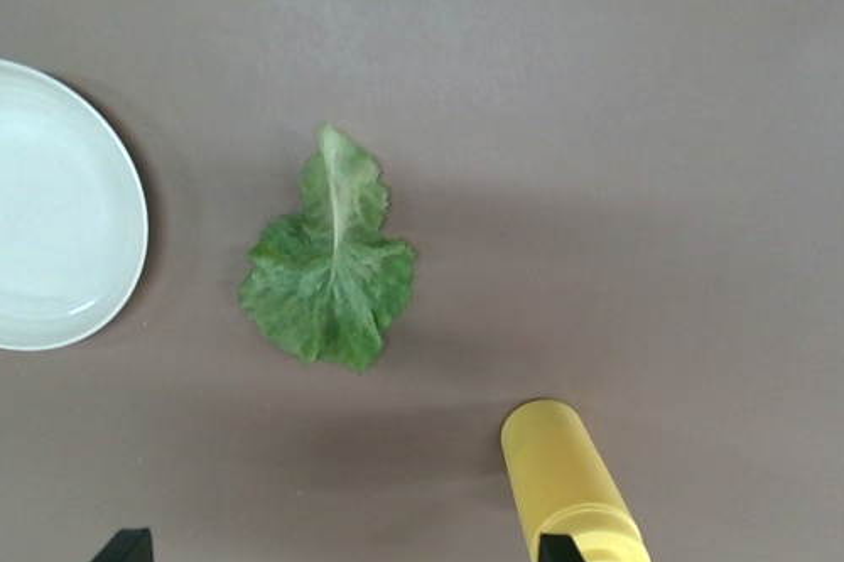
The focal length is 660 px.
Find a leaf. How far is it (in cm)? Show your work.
Pixel: (326, 287)
Opposite edges: (286, 350), (383, 184)
Span in pixels = √((383 - 286)² + (350 - 184)²) = 192 px
Physical span ≈ 14.0 cm
Distance = focal length × physical span / span in pixels = 660 × 14.0 / 192 = 48.1 cm
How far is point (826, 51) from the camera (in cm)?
42.2
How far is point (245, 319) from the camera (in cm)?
48.8
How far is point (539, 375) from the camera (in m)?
0.50
